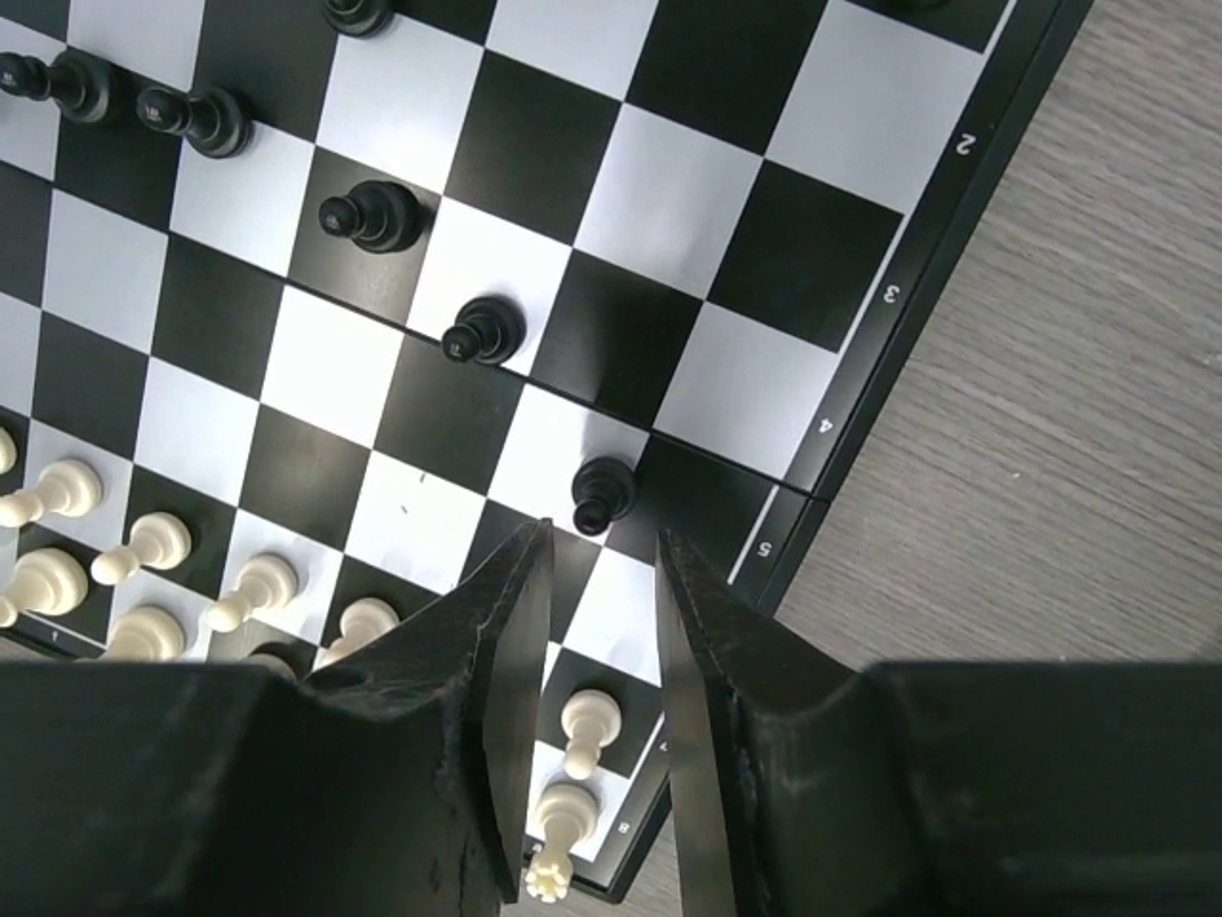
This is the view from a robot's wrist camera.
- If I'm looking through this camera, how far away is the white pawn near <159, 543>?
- Estimated at 19.6 centimeters.
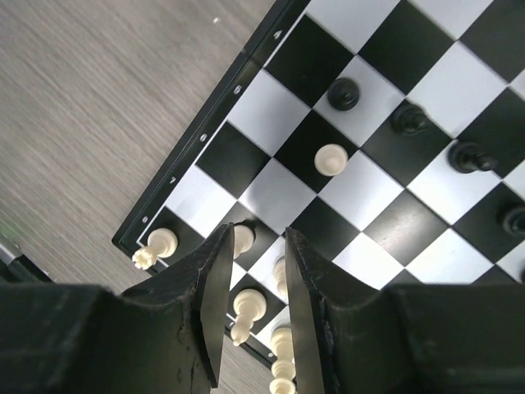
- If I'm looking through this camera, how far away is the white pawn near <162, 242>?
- Estimated at 18.5 centimeters.
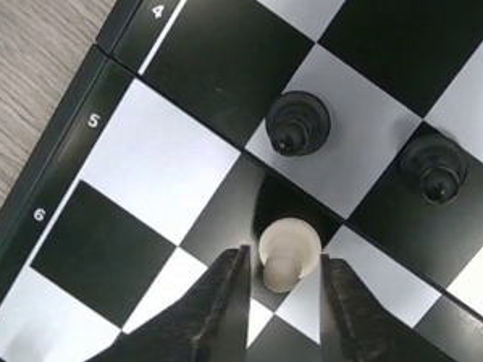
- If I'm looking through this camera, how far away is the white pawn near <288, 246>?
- Estimated at 15.5 centimeters.
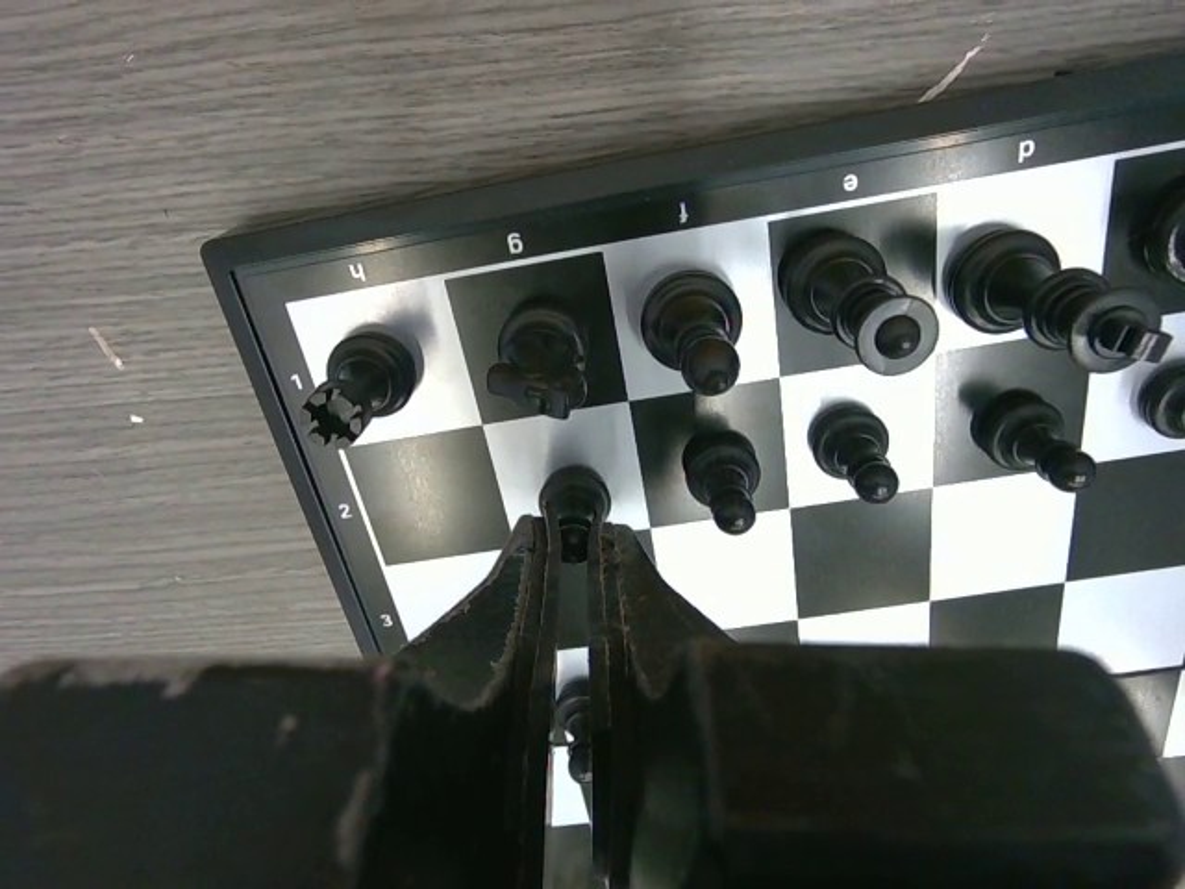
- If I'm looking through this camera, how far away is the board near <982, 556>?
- Estimated at 16.6 centimeters.
